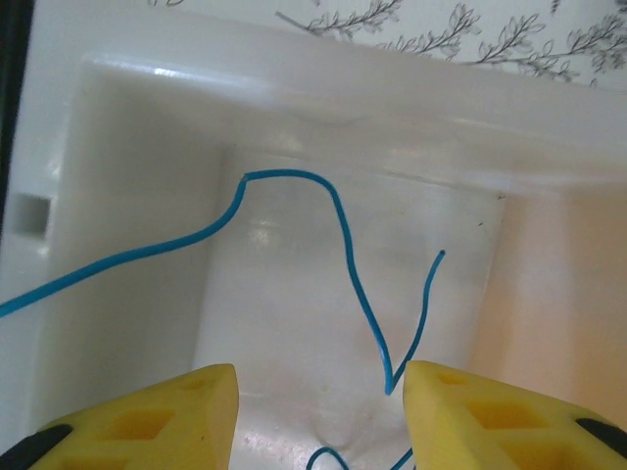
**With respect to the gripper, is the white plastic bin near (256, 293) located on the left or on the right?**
Left.

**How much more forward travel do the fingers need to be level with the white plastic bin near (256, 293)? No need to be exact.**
Around 0.05 m.

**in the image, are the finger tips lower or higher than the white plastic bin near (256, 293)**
Lower.

